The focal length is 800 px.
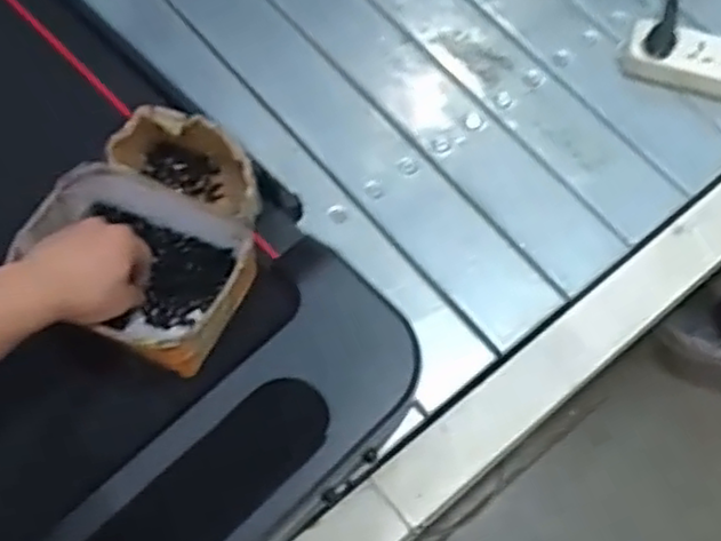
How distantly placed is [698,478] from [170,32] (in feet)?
4.328

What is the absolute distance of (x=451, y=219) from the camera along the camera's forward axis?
89.3 centimetres

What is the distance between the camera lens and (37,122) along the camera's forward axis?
1003 millimetres

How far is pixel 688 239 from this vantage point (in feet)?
2.934

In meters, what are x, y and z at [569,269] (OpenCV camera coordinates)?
(0.229, -0.001, 0.884)

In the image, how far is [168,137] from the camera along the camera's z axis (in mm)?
769

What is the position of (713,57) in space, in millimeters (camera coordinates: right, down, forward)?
(435, -262, 996)

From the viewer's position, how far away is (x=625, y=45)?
103.1 centimetres

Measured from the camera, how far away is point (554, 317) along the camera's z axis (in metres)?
0.858

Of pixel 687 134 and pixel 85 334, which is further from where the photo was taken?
pixel 687 134

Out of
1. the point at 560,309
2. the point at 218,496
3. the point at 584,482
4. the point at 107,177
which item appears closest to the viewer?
the point at 218,496

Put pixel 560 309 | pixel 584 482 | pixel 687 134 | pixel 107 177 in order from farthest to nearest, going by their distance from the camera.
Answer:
pixel 584 482, pixel 687 134, pixel 560 309, pixel 107 177

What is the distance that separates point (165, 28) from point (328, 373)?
0.609m

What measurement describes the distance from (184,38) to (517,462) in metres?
1.036

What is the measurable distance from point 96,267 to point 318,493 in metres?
0.260

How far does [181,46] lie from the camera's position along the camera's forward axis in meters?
1.075

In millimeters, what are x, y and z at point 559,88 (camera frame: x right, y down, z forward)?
(247, -226, 1002)

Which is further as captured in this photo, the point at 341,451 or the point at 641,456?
the point at 641,456

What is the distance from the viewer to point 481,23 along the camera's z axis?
1.049 meters

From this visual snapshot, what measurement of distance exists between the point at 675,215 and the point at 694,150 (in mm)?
123

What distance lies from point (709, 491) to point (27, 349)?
4.632 ft

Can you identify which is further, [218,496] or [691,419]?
[691,419]

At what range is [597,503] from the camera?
63.63 inches
